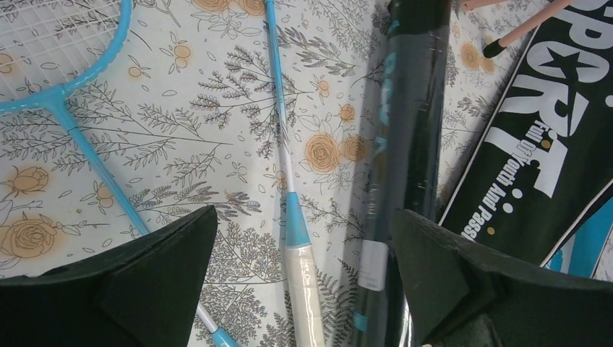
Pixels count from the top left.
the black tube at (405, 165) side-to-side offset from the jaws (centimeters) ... right: 9.5
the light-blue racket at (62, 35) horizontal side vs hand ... left
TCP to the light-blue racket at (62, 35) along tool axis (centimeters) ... 14.3
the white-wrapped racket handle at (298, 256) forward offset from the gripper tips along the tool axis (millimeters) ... 37
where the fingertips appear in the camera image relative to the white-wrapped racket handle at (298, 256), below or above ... above
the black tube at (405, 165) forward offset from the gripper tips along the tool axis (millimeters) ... 118
